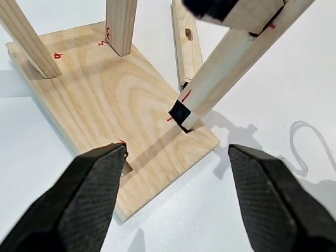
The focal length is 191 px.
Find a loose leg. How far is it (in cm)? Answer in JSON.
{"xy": [185, 43], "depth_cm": 30.4}
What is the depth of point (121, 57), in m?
0.247
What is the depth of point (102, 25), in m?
0.264
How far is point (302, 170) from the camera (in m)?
0.279
